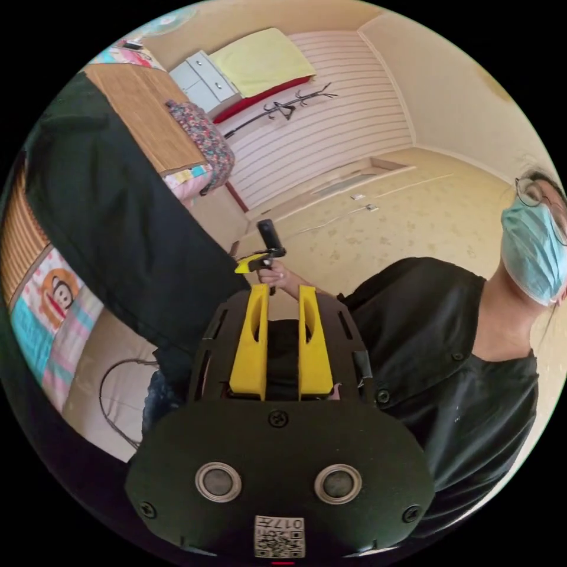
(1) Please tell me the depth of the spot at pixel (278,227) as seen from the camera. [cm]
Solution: 178 cm
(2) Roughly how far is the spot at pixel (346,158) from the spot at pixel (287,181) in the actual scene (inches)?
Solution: 43 in
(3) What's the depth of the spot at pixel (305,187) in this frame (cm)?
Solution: 248 cm
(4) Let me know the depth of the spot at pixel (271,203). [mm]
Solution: 2642 mm
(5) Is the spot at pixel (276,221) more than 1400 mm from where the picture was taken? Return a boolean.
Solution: True
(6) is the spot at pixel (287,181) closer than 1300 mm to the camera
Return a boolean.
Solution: False
